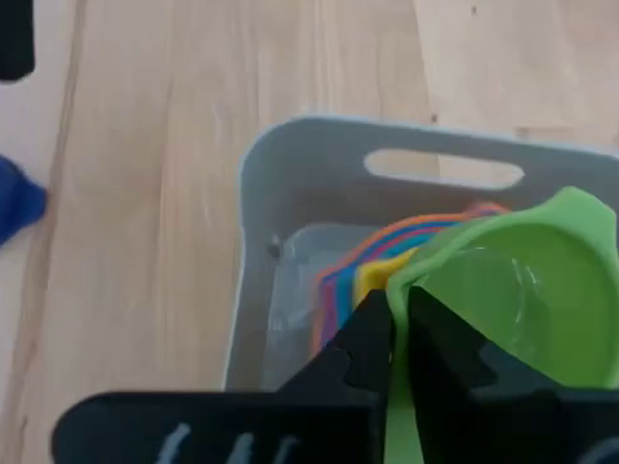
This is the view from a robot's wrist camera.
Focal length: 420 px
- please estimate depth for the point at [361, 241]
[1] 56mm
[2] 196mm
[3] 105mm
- [2] 196mm
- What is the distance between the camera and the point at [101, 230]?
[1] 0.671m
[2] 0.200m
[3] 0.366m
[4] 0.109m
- [2] 0.200m
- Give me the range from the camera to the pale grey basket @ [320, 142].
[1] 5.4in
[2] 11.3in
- [1] 5.4in
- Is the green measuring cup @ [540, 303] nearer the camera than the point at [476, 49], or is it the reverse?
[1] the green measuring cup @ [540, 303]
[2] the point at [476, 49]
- [1] the green measuring cup @ [540, 303]
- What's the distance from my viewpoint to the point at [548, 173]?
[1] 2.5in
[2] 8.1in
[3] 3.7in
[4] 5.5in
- [4] 5.5in
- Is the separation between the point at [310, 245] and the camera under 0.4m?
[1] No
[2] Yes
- [2] Yes
